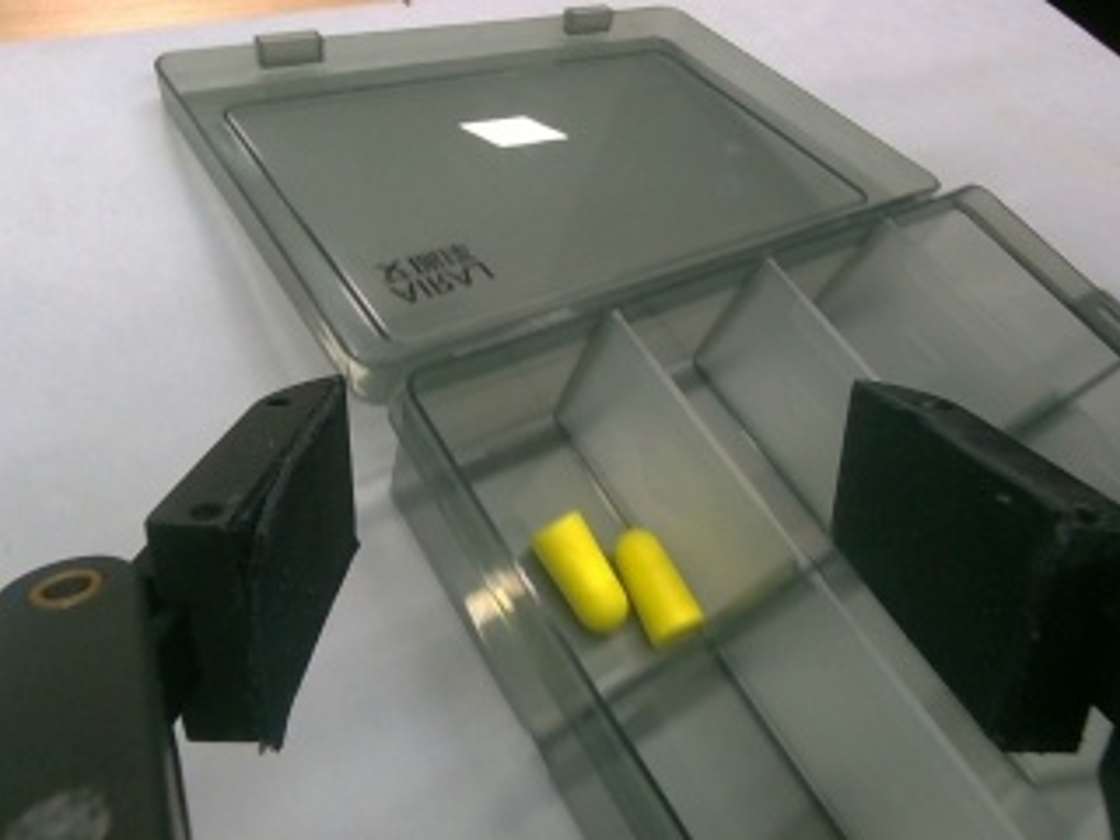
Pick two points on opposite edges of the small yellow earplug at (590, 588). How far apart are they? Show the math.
Physical size ≈ 2.4 cm
Edges: (553, 525), (613, 627)
Size in the image = sqrt((613 - 553)^2 + (627 - 525)^2) = 118 px
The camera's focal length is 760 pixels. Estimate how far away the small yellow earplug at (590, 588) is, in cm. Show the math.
Depth = focal length * physical size / size in the image = 760 * 2.4 / 118 = 15.5 cm
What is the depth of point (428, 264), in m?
0.205
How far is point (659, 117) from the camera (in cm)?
27.7
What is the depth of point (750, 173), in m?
0.272
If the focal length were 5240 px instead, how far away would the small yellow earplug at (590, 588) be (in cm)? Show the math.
Depth = focal length * physical size / size in the image = 5240 * 2.4 / 118 = 106.6 cm
